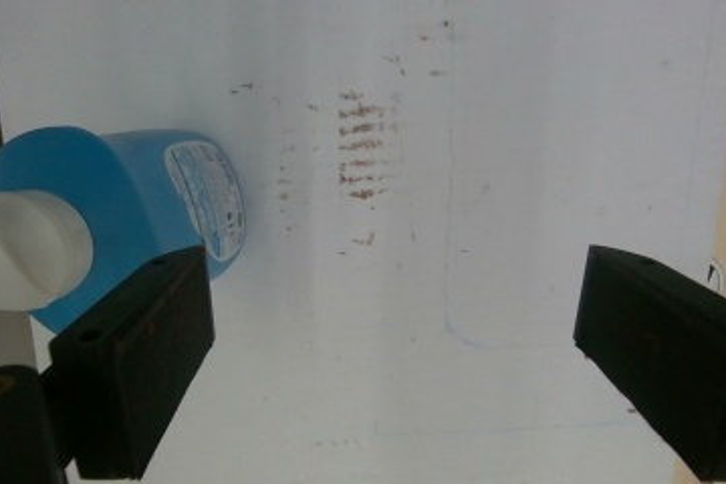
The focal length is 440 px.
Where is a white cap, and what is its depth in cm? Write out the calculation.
Location: (9, 236)
Edge pixels: (10, 192), (10, 309)
Size in pixels = 309 − 192 = 117 px
Actual size ≈ 3.1 cm
Distance = focal length × actual size / size in pixels = 440 × 3.1 / 117 = 11.7 cm
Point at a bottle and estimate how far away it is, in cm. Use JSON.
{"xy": [93, 202], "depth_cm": 13.8}
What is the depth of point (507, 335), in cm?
33.4
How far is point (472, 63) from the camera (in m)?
0.29
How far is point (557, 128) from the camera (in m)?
0.30
